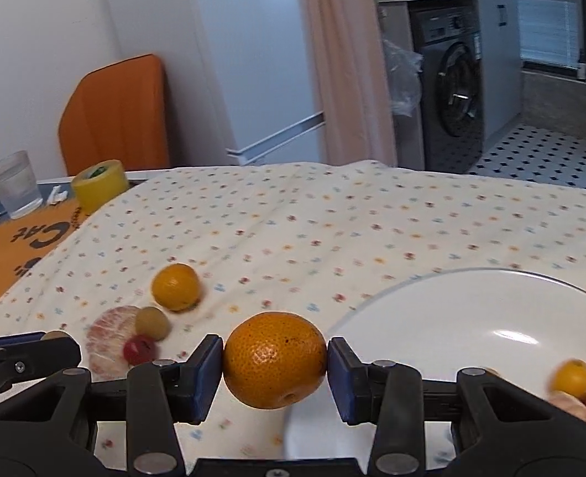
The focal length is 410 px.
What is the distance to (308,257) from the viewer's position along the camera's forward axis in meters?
0.352

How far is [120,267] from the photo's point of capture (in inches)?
15.43

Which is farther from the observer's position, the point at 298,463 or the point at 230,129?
the point at 230,129

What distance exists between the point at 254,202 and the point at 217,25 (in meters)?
0.639

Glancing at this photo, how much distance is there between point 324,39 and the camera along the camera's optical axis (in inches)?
42.27

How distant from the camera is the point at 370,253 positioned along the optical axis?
1.104 ft

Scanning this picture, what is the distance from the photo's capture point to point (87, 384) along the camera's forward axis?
0.081 m

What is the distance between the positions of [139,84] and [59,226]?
2.126 feet

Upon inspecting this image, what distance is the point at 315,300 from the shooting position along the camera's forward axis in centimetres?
30.1

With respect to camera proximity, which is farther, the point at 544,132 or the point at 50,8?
the point at 544,132

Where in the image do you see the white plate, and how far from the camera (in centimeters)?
[513, 317], 22.3 centimeters

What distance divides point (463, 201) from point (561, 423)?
1.149ft

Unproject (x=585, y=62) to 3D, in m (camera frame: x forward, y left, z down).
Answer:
(1.869, -1.782, -1.069)

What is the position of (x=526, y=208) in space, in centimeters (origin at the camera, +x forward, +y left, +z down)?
(35.2, -22.5, -2.9)

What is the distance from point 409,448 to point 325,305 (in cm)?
23.7

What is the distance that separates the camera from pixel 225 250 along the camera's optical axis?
14.95 inches

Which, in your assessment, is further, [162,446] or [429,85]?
[429,85]

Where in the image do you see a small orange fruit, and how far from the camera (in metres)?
(570, 377), 0.174 metres

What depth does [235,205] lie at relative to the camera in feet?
1.516
